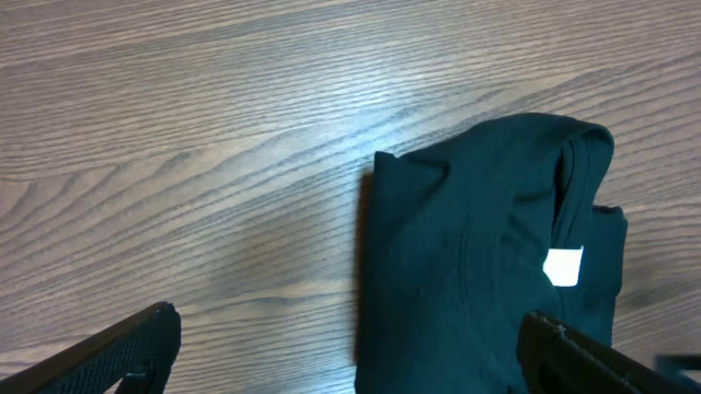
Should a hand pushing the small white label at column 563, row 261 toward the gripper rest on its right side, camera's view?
Yes

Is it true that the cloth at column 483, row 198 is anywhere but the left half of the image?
Yes

